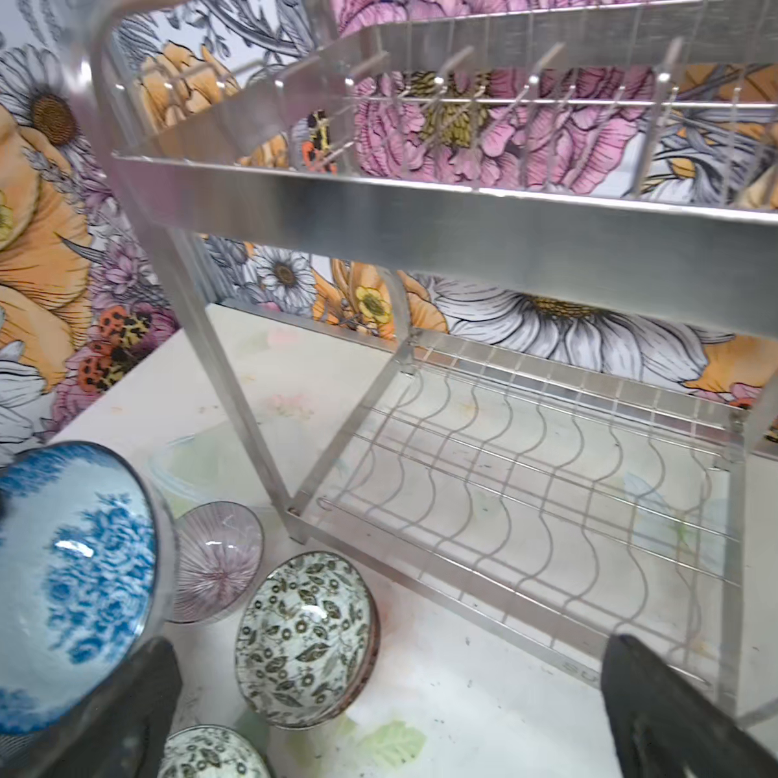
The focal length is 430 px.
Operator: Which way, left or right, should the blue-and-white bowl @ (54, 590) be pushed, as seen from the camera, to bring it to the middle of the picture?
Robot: Right.
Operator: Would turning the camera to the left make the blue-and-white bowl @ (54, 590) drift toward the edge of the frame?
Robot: No.
